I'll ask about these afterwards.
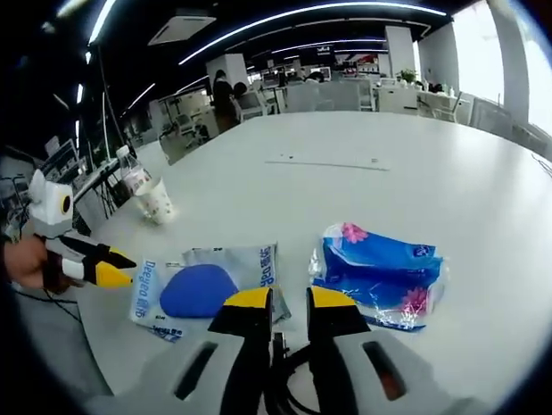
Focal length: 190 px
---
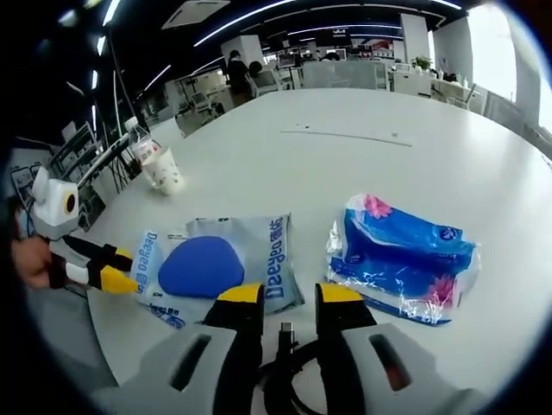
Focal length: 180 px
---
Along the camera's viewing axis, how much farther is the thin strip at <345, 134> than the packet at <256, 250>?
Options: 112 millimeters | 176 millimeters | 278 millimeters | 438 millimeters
176 millimeters

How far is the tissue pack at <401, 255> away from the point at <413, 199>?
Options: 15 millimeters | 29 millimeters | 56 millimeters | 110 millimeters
110 millimeters

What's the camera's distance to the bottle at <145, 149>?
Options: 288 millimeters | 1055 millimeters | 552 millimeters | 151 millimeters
288 millimeters

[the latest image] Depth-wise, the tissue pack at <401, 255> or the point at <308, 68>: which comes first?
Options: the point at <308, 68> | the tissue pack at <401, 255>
the tissue pack at <401, 255>

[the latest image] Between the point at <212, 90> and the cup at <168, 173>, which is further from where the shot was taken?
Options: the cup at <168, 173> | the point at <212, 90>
the point at <212, 90>

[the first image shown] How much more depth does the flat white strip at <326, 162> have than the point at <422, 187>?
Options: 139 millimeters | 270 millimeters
139 millimeters

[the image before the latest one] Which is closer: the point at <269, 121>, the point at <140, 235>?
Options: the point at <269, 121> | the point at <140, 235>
the point at <140, 235>

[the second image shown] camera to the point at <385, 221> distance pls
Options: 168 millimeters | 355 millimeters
168 millimeters

